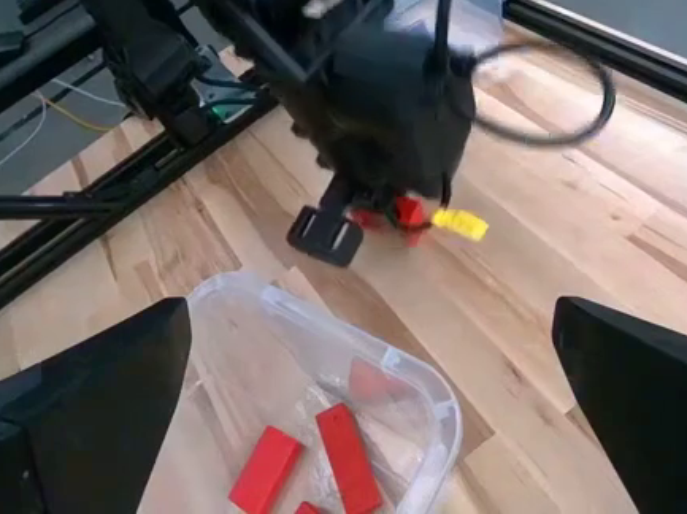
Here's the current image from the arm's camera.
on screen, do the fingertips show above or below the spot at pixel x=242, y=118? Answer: below
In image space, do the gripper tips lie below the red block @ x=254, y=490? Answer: no
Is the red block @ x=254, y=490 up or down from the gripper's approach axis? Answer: down
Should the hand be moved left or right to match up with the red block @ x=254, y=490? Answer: left
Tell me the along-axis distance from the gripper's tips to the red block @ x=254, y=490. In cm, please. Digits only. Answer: 19.3
